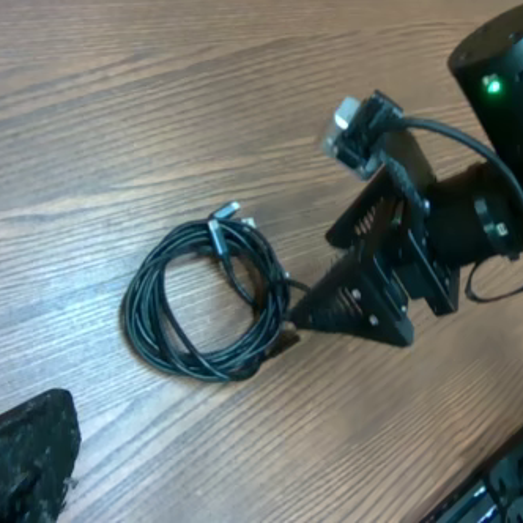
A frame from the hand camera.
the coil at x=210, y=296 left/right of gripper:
left
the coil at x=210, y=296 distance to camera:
42.5 cm
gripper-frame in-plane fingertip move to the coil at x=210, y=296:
left 10.5 cm, then down 15.7 cm
